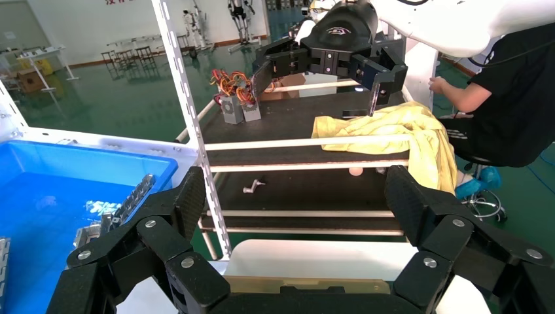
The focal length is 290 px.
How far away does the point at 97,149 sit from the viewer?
1.882 feet

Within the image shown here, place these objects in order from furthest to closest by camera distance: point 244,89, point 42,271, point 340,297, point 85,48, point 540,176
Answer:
point 85,48, point 540,176, point 244,89, point 42,271, point 340,297

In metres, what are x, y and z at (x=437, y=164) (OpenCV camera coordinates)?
(0.683, 0.017, 1.215)

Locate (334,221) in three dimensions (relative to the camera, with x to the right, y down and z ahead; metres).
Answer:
(0.308, 0.332, 1.551)

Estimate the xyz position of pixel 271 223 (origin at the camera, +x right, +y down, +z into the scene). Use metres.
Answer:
(-0.037, 0.340, 1.542)

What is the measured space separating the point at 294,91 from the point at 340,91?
0.336 meters

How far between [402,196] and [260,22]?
6327mm

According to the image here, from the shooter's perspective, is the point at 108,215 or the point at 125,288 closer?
the point at 125,288

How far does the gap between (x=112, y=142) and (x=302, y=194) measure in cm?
115.7

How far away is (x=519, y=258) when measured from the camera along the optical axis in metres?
0.088

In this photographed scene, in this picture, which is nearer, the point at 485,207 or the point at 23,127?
the point at 23,127

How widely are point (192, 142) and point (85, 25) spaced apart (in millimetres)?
6688

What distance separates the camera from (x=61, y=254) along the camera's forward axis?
43.2 cm

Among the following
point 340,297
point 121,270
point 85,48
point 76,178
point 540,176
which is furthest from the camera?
point 85,48

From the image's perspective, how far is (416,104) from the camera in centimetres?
134.0

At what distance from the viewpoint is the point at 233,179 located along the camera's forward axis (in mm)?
1790

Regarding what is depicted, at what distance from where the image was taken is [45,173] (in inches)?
23.98

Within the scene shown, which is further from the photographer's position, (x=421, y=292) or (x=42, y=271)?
(x=42, y=271)

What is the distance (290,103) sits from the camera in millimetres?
1821

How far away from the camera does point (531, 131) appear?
49.07 inches

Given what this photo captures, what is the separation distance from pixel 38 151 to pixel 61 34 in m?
6.848

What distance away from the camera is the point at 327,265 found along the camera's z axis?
2.496ft
